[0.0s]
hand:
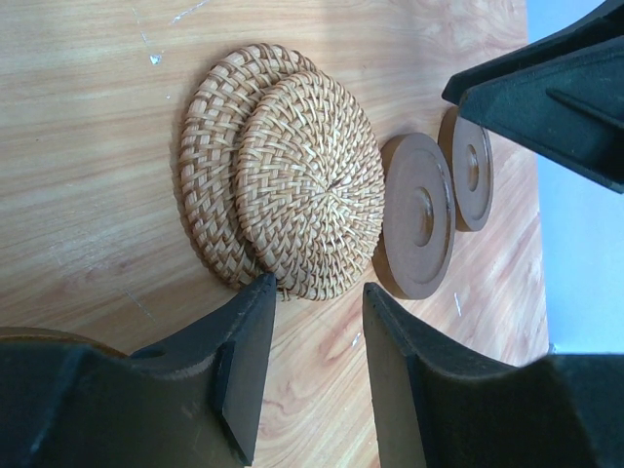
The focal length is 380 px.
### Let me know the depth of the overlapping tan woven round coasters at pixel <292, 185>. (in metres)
roughly 0.152 m

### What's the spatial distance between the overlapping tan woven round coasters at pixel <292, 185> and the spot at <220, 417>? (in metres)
roughly 0.097 m

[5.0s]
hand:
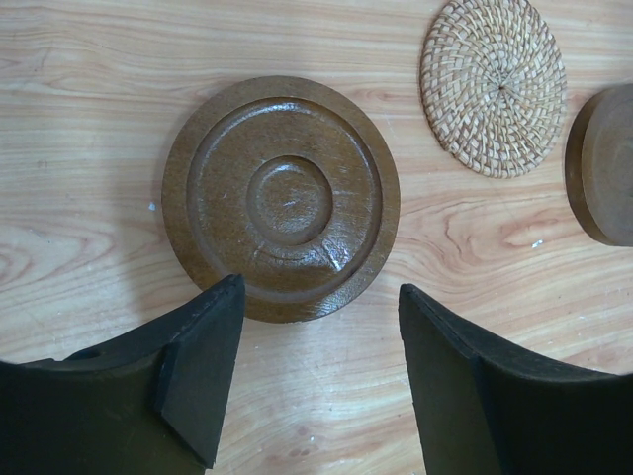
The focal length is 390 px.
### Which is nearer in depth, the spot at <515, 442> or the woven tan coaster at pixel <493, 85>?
the spot at <515, 442>

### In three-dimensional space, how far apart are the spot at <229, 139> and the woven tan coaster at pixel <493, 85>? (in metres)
roughly 0.157 m

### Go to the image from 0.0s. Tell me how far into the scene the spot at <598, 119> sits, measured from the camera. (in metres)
roughly 0.162 m

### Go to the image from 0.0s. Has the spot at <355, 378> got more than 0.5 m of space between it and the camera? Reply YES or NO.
NO

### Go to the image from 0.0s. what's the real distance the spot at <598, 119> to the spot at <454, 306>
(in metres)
roughly 0.198 m

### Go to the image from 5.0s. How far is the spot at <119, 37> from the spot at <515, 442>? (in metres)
roughly 0.186 m

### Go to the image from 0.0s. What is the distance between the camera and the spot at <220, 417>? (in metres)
roughly 0.074 m

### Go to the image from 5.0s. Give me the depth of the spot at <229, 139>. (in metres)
roughly 0.164 m

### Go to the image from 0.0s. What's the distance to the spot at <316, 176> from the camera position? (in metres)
roughly 0.163 m

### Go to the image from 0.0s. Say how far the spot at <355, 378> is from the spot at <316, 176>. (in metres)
roughly 0.117 m

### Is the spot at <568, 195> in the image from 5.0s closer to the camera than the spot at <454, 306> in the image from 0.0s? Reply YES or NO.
YES

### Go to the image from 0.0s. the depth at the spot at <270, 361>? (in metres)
roughly 0.162 m

